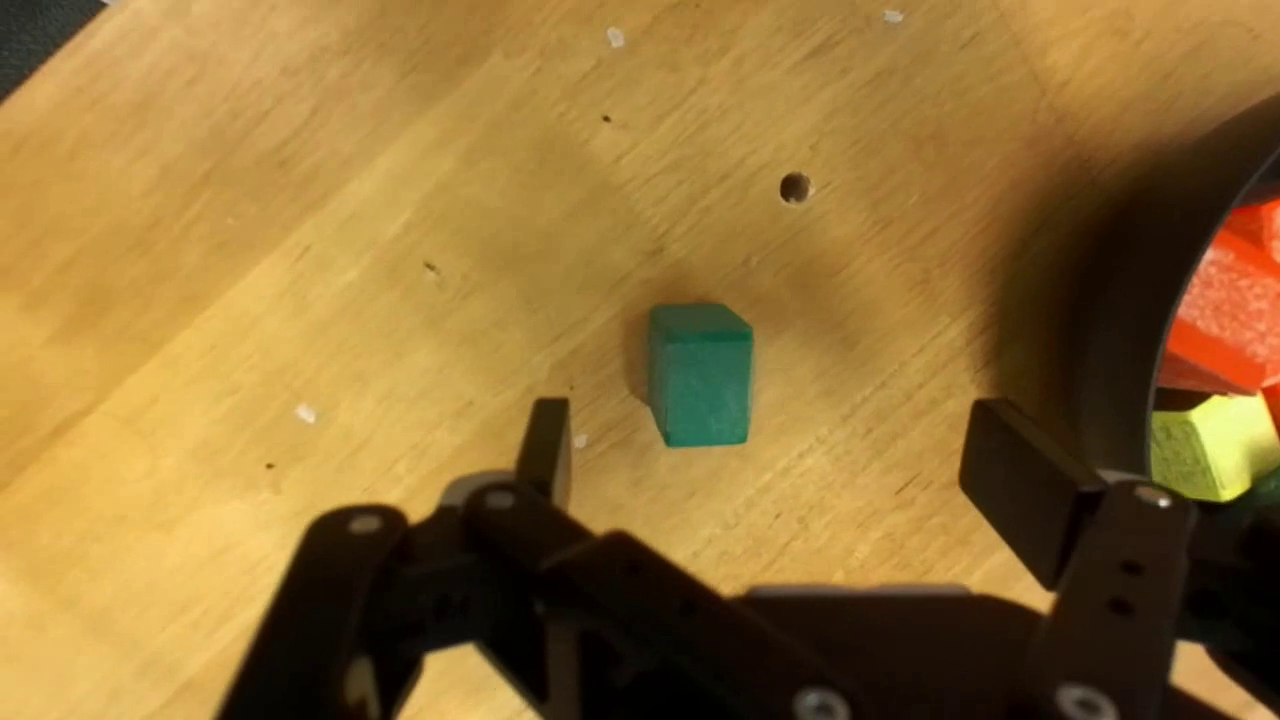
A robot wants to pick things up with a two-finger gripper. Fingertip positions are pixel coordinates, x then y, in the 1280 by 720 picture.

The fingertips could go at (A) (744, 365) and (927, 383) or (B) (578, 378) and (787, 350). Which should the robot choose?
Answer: B

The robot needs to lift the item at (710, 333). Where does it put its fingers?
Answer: [[588, 368], [775, 355]]

